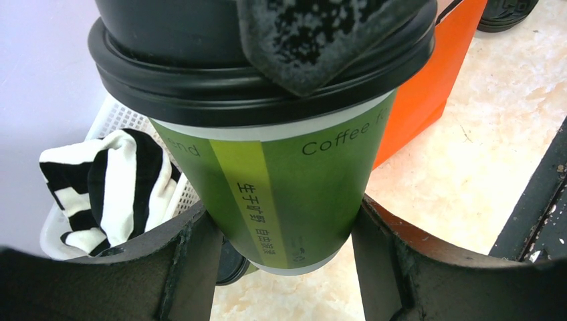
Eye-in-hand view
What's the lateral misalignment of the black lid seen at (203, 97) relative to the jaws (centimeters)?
left 1.6 centimeters
